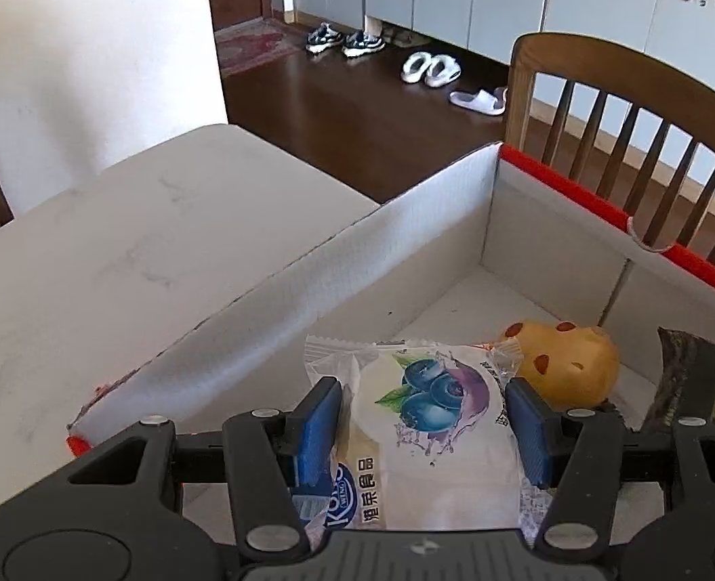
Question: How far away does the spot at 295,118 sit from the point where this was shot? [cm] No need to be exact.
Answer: 198

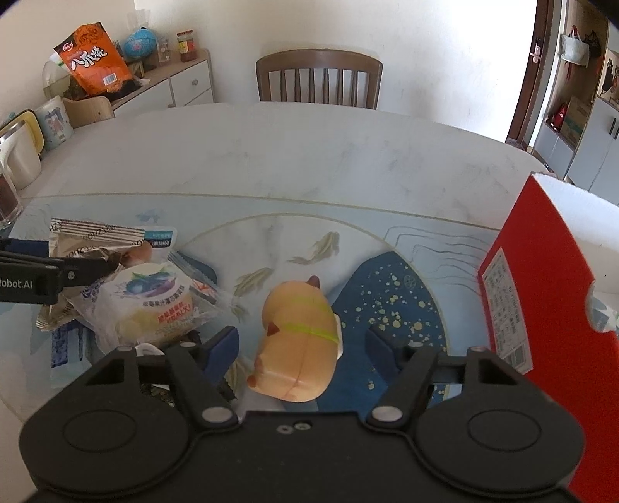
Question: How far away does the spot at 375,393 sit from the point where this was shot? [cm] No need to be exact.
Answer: 17

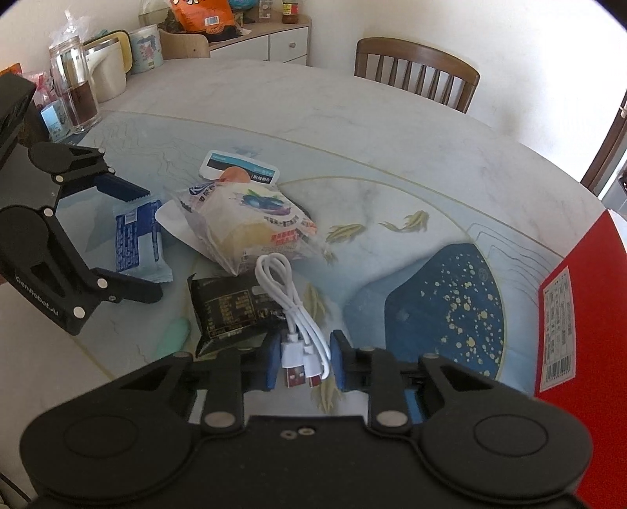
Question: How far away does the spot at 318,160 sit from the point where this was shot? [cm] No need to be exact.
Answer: 29

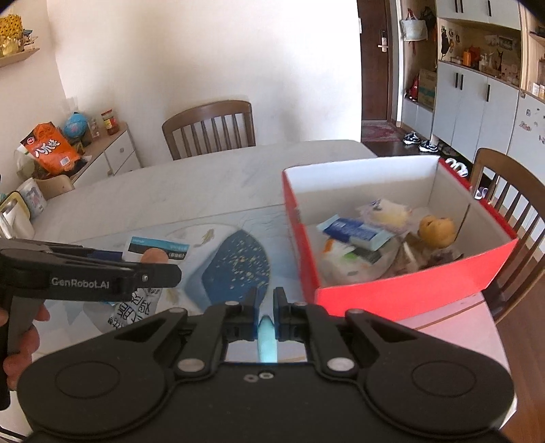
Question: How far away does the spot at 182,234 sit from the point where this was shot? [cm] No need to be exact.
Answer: 45

